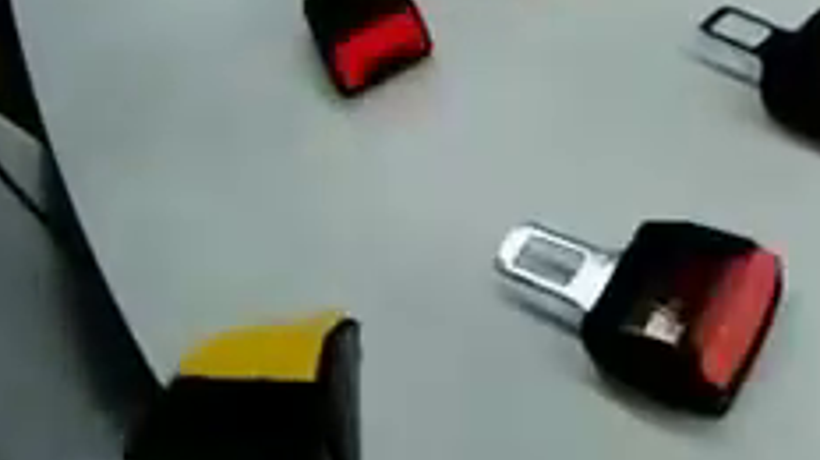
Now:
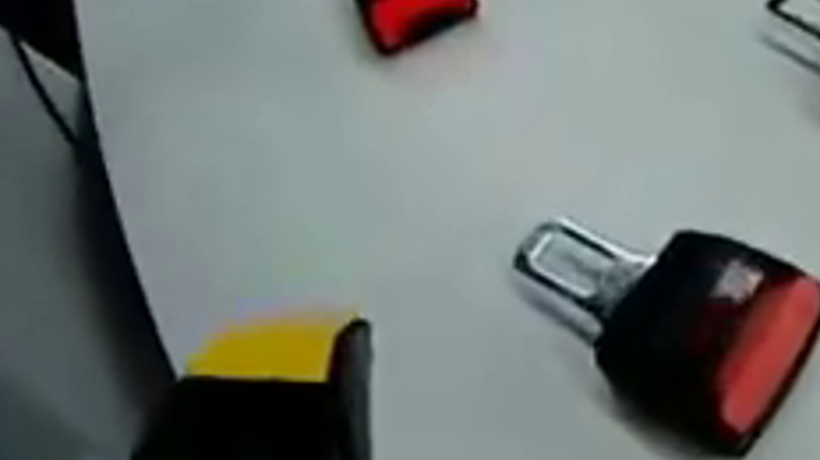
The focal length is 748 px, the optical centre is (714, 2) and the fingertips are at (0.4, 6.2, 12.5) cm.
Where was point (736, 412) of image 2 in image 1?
[714, 372]
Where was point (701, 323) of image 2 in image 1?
[673, 300]
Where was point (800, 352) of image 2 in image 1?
[764, 318]
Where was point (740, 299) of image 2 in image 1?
[707, 274]
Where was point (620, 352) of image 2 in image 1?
[600, 333]
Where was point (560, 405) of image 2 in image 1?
[546, 385]
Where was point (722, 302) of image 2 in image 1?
[691, 279]
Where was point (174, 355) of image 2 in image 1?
[162, 371]
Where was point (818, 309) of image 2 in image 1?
[775, 280]
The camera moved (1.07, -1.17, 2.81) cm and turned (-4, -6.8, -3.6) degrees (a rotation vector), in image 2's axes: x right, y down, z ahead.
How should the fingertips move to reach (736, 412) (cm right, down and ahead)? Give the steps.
Match in image 1: (714, 372)
Lens distortion: too large to triangulate
Estimated depth ~ 15.9 cm
Right of the camera ~ 0.5 cm
Down from the camera ~ 9.7 cm
Offset = (right, down, depth) - fingertips = (0.5, 9.7, 15.9) - (0.4, 6.2, 12.5) = (0.1, 3.5, 3.4) cm
Between the fingers? no
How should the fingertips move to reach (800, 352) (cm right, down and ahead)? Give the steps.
Match in image 1: (764, 318)
Lens distortion: too large to triangulate
Estimated depth ~ 17.5 cm
Right of the camera ~ 2.2 cm
Down from the camera ~ 8.9 cm
Offset = (right, down, depth) - fingertips = (2.2, 8.9, 17.5) - (0.4, 6.2, 12.5) = (1.8, 2.7, 5.0) cm
Between the fingers? no
